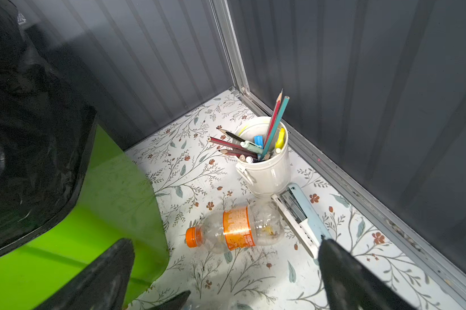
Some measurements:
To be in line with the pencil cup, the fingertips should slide 2.7 inches right.
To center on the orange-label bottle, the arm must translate right.
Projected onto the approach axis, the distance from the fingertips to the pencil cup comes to 7.3 inches.
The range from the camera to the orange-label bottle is 11.3 inches.
